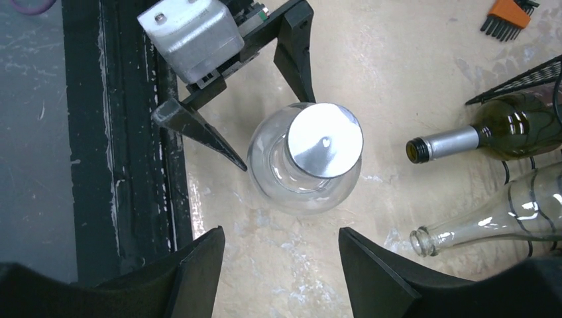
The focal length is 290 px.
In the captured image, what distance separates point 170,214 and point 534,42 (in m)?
0.524

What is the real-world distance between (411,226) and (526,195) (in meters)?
0.122

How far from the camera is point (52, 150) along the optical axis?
0.353 m

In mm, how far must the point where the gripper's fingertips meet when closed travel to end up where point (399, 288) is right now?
83

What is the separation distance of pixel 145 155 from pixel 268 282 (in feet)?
0.721

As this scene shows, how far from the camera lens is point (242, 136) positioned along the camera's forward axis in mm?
364

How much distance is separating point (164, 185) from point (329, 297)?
247 mm

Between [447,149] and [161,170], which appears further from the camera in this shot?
[161,170]

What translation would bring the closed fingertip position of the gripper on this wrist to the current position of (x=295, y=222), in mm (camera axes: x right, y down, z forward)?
(14, 38, 212)

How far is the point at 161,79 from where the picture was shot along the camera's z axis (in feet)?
1.208

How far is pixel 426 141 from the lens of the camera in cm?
30.3

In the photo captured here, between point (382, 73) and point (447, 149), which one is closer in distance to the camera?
point (447, 149)

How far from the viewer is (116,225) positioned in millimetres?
347

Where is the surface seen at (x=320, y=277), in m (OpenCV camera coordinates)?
(0.042, 0.142, 0.353)

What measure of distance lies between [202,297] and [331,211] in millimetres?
270

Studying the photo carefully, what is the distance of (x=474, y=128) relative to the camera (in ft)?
1.017

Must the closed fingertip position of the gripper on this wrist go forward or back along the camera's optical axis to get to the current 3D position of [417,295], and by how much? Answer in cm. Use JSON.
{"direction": "back", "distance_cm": 8.5}

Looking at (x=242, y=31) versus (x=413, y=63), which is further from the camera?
(x=413, y=63)

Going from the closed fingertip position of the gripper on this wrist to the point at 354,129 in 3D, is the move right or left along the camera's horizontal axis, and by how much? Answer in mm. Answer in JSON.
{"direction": "right", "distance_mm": 32}

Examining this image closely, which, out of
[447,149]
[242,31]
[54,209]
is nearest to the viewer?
[242,31]

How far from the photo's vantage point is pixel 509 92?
1.019 ft

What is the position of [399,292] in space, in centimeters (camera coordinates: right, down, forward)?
(2.7, 3.1, 6.9)

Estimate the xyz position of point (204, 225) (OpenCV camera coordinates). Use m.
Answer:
(-0.101, 0.078, 0.357)

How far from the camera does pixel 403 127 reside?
367 millimetres

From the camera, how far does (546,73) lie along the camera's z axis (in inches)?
10.22

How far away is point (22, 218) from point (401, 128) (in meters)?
0.483

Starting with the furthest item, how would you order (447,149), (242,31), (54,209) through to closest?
1. (54,209)
2. (447,149)
3. (242,31)
